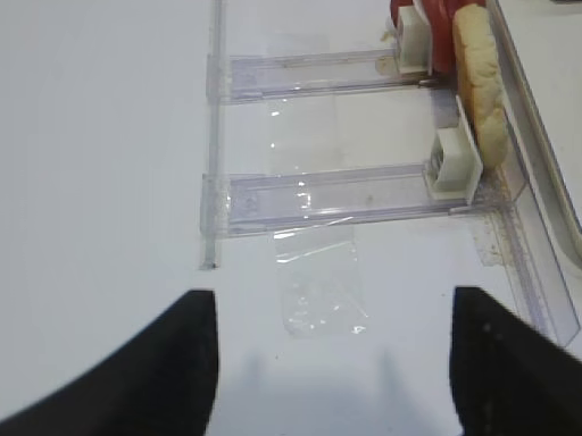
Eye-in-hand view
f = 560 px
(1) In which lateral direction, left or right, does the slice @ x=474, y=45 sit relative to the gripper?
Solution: right
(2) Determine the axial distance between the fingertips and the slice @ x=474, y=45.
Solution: 180 mm
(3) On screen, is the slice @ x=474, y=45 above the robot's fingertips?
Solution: yes
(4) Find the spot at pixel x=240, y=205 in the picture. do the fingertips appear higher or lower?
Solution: lower
